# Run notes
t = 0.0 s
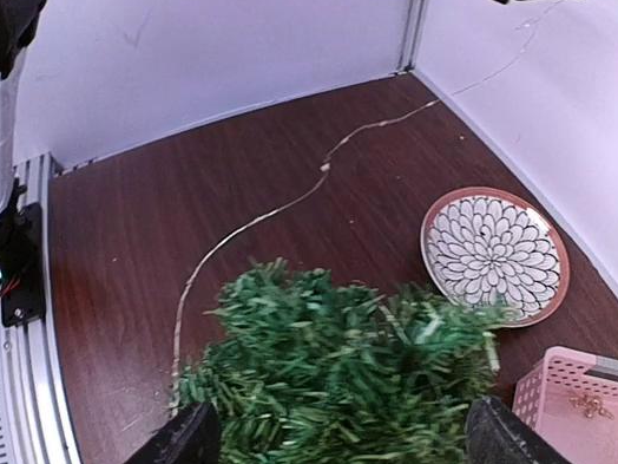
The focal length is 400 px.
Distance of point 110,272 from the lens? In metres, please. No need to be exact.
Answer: ~0.47 m.
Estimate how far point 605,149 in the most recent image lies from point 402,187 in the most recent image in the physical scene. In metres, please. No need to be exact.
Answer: ~0.31 m.
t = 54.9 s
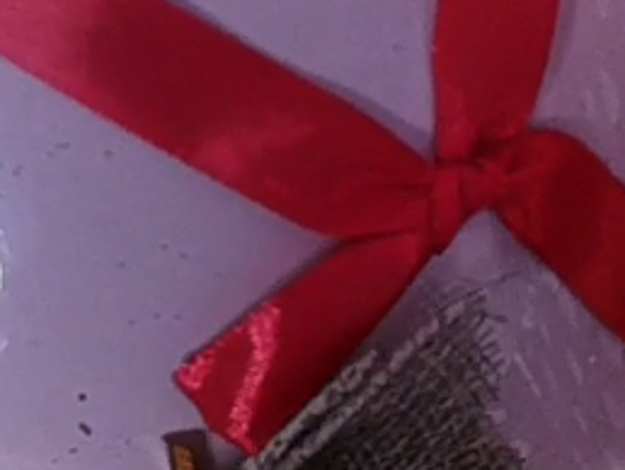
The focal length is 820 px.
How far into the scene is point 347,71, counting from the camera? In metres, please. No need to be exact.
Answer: ~0.08 m.
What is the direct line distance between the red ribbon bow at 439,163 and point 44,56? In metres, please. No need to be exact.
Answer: ~0.04 m.
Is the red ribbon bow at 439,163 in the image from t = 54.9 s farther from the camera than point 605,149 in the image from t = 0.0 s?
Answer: No.
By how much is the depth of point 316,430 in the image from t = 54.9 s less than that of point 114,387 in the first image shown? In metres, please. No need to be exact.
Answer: 0.29 m.
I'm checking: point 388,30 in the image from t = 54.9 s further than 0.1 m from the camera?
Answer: No.
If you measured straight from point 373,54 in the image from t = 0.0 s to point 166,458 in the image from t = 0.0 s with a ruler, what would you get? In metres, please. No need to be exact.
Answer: ~0.80 m.
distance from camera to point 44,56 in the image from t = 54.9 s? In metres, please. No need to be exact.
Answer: ~0.07 m.
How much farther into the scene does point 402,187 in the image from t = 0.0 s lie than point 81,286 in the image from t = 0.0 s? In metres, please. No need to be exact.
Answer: ~0.10 m.
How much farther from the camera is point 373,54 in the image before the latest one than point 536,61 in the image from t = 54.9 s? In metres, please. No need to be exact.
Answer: 0.66 m.
